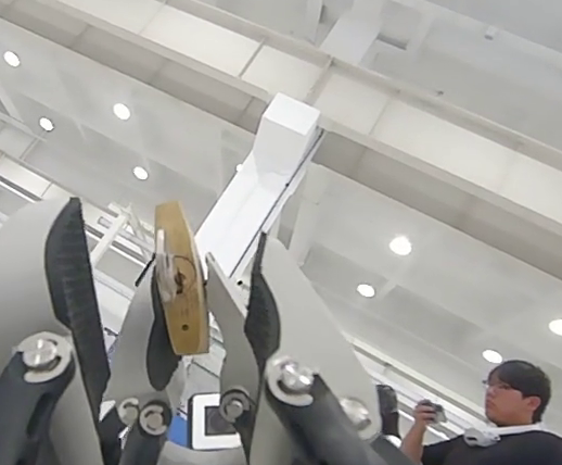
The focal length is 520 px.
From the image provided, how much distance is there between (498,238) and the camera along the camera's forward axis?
804.3cm

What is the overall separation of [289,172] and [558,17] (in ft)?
12.280

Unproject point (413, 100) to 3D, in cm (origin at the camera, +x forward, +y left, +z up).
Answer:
(804.0, -191.9, 192.4)

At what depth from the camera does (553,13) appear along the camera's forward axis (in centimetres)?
679.0

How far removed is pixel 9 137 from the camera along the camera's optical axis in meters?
9.472

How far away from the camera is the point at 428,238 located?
338.18 inches

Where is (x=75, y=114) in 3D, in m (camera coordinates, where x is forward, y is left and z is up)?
(9.759, 3.999, 2.323)

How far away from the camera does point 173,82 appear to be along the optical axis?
8625 mm

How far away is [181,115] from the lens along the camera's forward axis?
884.5 centimetres

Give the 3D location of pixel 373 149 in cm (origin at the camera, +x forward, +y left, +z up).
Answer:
(778.0, -130.5, 118.3)

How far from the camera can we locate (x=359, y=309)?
33.356ft

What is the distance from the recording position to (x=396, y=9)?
25.929ft

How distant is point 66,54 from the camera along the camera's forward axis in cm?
869.0

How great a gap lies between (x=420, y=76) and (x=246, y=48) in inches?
105.29
